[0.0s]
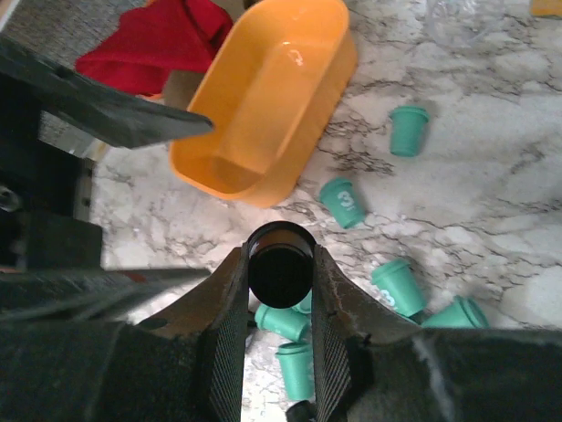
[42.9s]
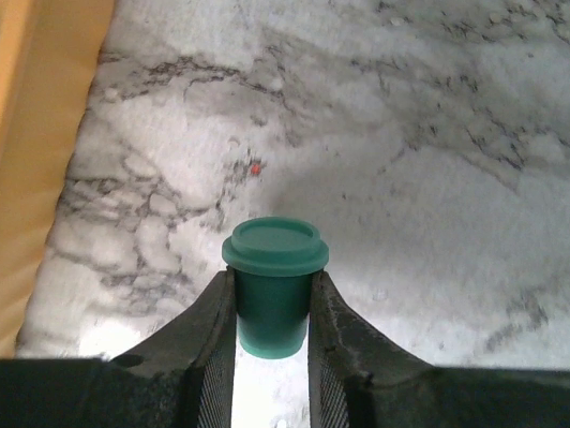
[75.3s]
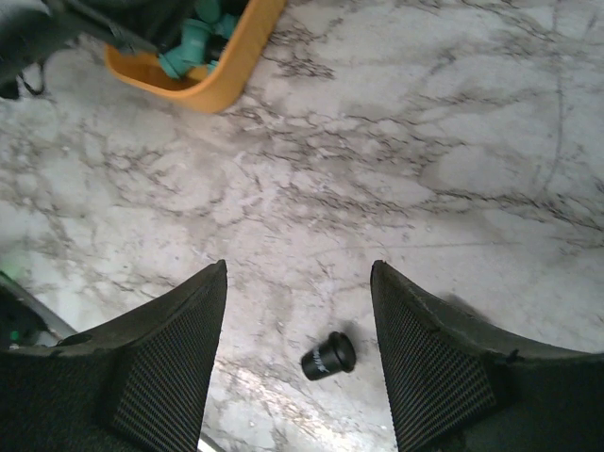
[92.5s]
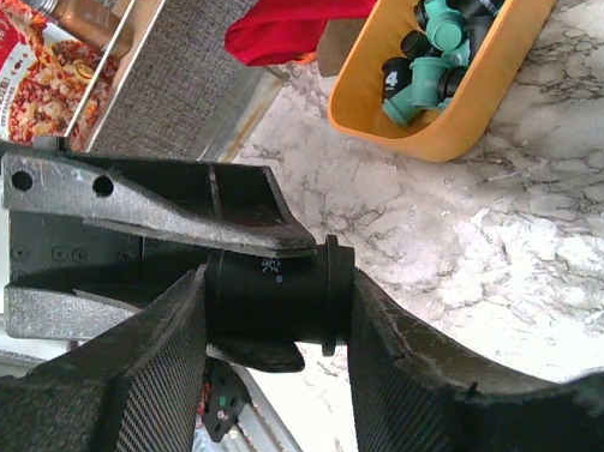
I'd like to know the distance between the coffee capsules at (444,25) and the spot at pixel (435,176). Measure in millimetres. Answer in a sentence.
From the coffee capsules at (444,25) to the spot at pixel (435,176) it is 134 millimetres.
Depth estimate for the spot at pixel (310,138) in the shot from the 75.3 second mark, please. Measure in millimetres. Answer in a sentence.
The spot at pixel (310,138) in the shot from the 75.3 second mark is at a depth of 388 millimetres.
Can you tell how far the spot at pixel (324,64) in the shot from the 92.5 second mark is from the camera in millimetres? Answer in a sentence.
The distance between the lens and the spot at pixel (324,64) in the shot from the 92.5 second mark is 591 millimetres.
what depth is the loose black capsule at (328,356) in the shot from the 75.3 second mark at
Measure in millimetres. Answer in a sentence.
The range from the camera to the loose black capsule at (328,356) in the shot from the 75.3 second mark is 310 millimetres.
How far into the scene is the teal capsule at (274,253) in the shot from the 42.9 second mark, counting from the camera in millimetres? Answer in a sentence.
The teal capsule at (274,253) in the shot from the 42.9 second mark appears at a camera distance of 127 millimetres.
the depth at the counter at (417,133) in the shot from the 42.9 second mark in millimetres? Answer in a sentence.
Along the camera's viewing axis, the counter at (417,133) in the shot from the 42.9 second mark is 169 millimetres out.
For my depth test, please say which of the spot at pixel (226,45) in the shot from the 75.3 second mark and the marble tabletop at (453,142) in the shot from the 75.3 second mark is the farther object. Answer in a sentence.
As for the spot at pixel (226,45) in the shot from the 75.3 second mark and the marble tabletop at (453,142) in the shot from the 75.3 second mark, the farther away is the spot at pixel (226,45) in the shot from the 75.3 second mark.
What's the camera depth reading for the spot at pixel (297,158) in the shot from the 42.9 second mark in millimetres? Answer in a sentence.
Relative to the camera, the spot at pixel (297,158) in the shot from the 42.9 second mark sits at a depth of 172 millimetres.
